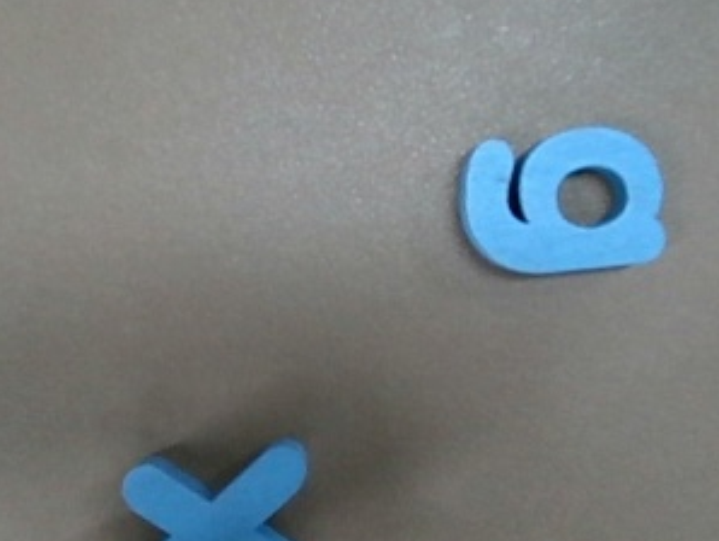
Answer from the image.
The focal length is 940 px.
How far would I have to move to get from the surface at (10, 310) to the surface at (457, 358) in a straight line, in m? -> 0.078 meters
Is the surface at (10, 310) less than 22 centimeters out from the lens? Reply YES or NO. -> YES
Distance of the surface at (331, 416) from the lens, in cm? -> 16.3 centimeters
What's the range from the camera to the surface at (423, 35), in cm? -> 16.0 centimeters
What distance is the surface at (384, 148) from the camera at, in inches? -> 6.3 inches
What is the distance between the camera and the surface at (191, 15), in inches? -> 6.2 inches
